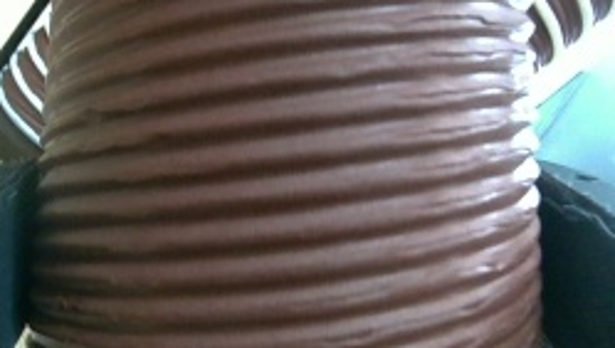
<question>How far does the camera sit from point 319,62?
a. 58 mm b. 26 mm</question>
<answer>a. 58 mm</answer>
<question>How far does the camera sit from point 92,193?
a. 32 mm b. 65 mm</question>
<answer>b. 65 mm</answer>
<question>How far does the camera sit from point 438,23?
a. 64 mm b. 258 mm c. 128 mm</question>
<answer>a. 64 mm</answer>
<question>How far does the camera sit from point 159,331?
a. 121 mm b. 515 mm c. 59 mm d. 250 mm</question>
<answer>c. 59 mm</answer>
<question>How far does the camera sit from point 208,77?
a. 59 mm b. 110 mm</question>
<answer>a. 59 mm</answer>
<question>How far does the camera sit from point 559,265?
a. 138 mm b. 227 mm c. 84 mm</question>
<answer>c. 84 mm</answer>
